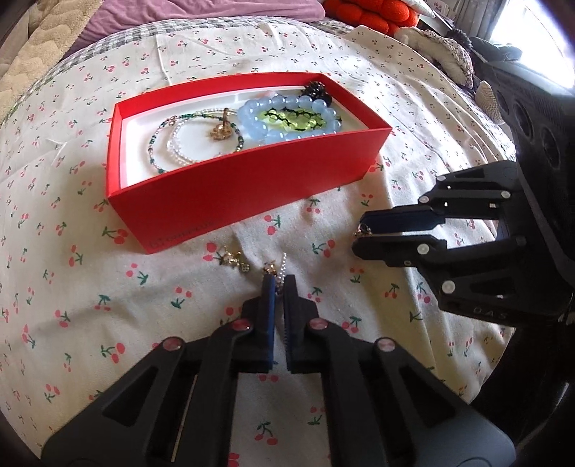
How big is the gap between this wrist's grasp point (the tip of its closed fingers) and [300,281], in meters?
0.014

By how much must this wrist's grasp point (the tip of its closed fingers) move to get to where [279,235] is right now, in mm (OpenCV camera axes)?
(1, -29, 14)

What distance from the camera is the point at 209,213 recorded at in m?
0.118

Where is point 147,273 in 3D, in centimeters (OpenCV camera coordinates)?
(-7.5, 2.7, 10.9)

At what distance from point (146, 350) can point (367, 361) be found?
0.361ft

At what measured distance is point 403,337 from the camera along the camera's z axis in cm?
11.7

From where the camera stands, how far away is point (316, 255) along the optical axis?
5.65 inches

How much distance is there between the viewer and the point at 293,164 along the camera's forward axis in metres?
0.119

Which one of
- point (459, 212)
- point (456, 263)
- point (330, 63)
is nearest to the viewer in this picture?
point (456, 263)

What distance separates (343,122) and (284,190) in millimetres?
79

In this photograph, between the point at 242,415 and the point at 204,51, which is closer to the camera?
the point at 242,415

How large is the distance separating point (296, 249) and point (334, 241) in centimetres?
2.9

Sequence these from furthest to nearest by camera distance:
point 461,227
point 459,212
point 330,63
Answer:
1. point 330,63
2. point 461,227
3. point 459,212

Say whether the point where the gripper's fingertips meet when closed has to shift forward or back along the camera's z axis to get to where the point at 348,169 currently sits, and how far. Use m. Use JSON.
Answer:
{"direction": "forward", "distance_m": 0.024}

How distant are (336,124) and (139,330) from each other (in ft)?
0.610

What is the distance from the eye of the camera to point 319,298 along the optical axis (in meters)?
0.129

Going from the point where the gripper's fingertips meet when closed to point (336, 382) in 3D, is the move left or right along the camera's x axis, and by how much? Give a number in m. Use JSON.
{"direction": "right", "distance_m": 0.017}

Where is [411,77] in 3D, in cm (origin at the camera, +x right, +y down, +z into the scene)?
(30.2, -33.6, 34.7)

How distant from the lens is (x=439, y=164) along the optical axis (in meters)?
0.220

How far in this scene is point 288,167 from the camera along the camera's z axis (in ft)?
0.391

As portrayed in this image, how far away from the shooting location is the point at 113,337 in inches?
3.46

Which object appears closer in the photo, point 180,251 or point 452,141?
point 180,251

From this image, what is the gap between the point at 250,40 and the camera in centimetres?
28.3

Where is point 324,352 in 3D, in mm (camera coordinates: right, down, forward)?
(16, 44, 68)

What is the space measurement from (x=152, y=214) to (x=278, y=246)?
79 mm

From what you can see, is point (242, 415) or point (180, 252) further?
point (180, 252)

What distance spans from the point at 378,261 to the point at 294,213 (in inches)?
2.73
